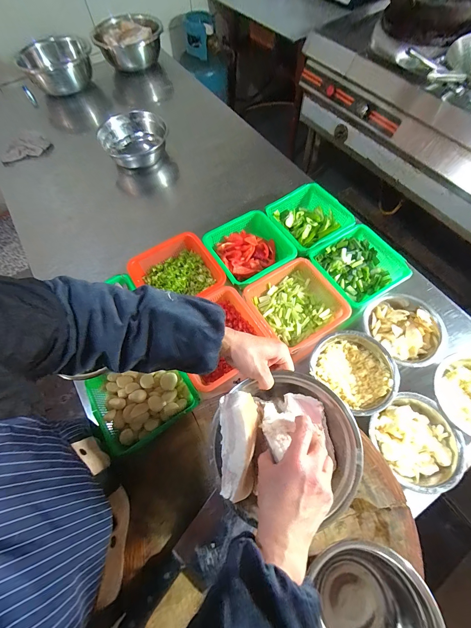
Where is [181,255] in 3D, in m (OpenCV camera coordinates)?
(-0.132, -0.142, 0.657)

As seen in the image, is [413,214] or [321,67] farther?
[413,214]

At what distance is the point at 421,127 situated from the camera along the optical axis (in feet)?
3.492

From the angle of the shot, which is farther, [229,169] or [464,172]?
[464,172]

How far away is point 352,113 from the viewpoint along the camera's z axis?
4.171 feet

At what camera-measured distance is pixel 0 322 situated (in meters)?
0.239

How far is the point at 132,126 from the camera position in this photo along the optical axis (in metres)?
0.854

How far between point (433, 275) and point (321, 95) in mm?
1110

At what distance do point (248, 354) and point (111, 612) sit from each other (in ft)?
1.230

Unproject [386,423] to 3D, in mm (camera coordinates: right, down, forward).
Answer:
(266, 194, 477)

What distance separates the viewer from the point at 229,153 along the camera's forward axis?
874mm

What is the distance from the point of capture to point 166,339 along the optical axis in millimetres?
343

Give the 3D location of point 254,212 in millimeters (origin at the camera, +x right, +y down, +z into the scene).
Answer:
(46, -250, 667)

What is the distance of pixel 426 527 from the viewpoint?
1.023m

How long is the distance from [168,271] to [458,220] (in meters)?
1.240

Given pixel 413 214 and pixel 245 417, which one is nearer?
pixel 245 417

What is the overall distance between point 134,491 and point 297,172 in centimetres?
84.7

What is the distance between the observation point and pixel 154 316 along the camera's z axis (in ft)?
1.102

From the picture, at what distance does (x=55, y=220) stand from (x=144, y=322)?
62.6 centimetres

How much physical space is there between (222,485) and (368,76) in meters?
1.687

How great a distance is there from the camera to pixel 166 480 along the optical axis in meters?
0.419

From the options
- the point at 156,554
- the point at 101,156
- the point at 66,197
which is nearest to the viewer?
the point at 156,554

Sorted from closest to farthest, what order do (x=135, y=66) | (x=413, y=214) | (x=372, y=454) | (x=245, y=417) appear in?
(x=245, y=417), (x=372, y=454), (x=135, y=66), (x=413, y=214)
